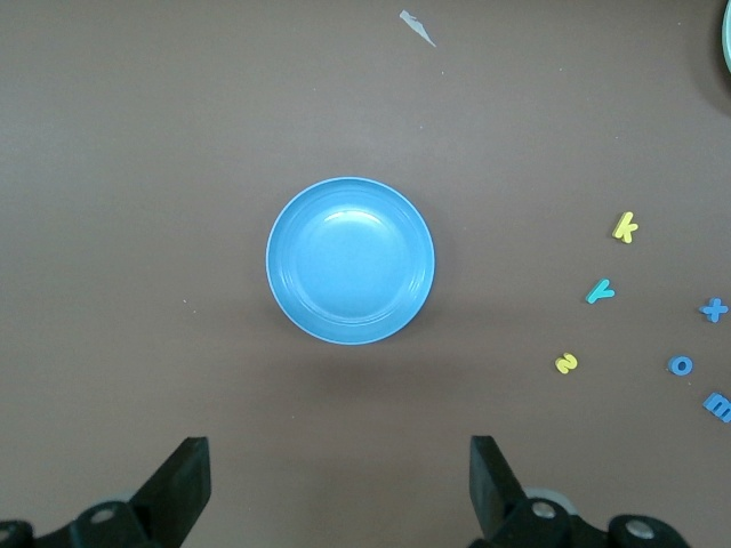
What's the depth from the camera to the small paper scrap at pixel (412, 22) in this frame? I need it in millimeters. 504 mm
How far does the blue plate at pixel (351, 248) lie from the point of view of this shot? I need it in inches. 21.1 in
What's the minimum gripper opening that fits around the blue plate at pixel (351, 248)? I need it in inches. 7.8 in
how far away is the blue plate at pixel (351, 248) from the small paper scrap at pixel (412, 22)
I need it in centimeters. 26.9 cm
